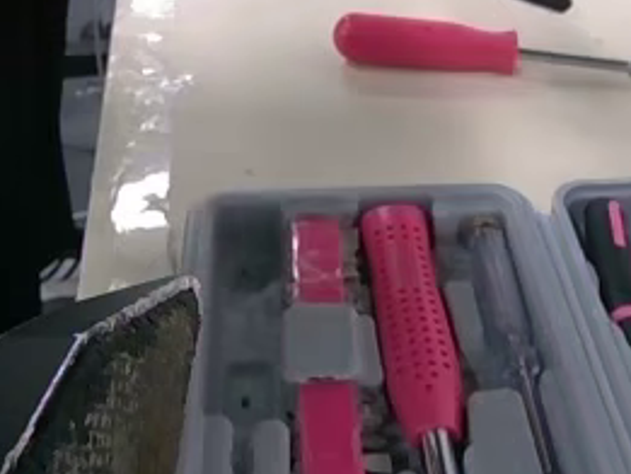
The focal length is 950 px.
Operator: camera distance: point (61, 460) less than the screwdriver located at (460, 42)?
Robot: yes
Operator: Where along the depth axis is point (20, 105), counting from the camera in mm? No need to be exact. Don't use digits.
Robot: nine hundred twenty-nine millimetres
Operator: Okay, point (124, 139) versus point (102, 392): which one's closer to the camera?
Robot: point (102, 392)
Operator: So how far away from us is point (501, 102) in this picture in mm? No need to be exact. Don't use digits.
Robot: four hundred fifteen millimetres
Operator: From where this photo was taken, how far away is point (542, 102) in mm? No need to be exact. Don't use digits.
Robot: four hundred fourteen millimetres
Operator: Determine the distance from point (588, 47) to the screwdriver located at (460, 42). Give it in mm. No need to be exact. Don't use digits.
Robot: seventy-two millimetres
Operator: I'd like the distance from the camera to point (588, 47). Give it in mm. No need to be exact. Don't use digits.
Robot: four hundred fifty-five millimetres
